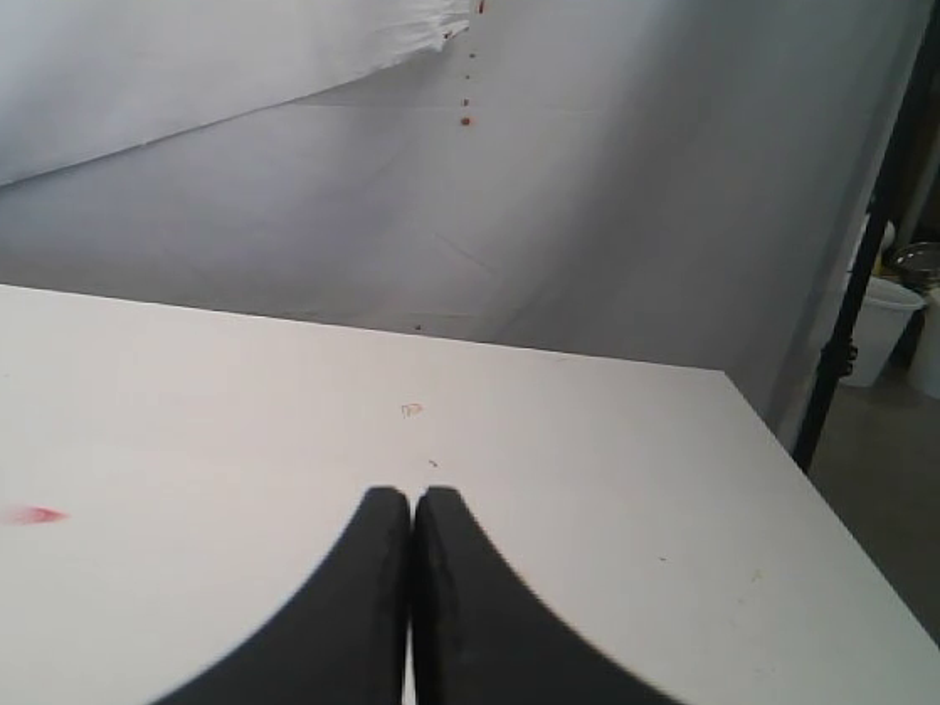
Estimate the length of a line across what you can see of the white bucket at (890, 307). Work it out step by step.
Real size ≈ 32.3 cm
Edges: (867, 385), (899, 284)
Size in the image = sqrt((899 - 867)^2 + (385 - 284)^2) = 106 px
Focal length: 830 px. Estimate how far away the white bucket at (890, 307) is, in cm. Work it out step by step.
Depth = focal length * real size / size in the image = 830 * 32.3 / 106 = 252.9 cm
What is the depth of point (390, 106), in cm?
91.8
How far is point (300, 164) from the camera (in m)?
0.943
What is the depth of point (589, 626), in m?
0.427
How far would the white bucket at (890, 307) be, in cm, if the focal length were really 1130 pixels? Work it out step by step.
Depth = focal length * real size / size in the image = 1130 * 32.3 / 106 = 344.3 cm
